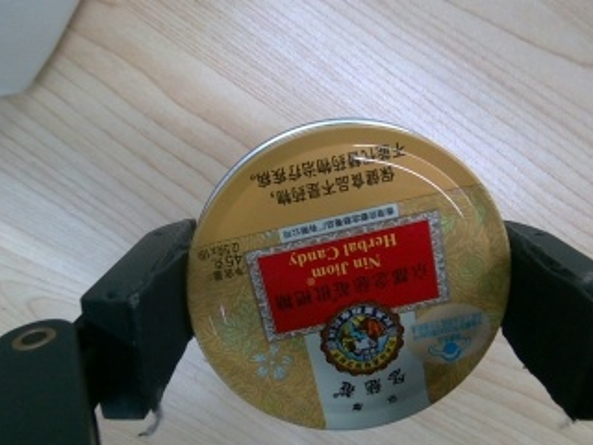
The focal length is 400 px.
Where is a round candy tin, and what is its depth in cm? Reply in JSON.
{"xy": [351, 260], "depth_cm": 8.1}
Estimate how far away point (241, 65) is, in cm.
16.2
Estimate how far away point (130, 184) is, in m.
0.169
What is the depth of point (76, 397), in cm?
5.2
